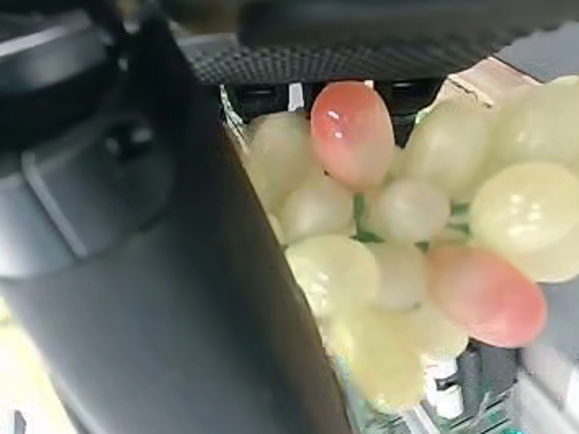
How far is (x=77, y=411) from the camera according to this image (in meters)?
0.06

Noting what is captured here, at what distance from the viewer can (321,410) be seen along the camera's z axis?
7.0cm

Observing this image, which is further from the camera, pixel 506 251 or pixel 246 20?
pixel 506 251

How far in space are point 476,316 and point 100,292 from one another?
0.278 feet

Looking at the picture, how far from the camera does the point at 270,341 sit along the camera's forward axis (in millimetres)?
63

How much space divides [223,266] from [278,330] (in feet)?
0.04

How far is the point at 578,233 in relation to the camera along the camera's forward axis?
4.42 inches

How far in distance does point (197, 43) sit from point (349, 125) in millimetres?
46

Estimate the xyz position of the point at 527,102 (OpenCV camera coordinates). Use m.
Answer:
(0.056, -0.027, 0.119)

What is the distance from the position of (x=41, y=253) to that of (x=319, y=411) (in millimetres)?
43

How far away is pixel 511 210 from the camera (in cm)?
10.6

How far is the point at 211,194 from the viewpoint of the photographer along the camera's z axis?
0.06m

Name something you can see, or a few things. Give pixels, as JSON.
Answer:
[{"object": "grapes", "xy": [465, 200]}]

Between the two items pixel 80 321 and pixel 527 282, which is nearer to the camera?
pixel 80 321

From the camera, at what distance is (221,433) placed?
0.06 m

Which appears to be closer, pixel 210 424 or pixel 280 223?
pixel 210 424

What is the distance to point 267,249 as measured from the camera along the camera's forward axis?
65 millimetres

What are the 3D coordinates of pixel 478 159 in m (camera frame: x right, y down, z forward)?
(0.045, -0.014, 0.121)
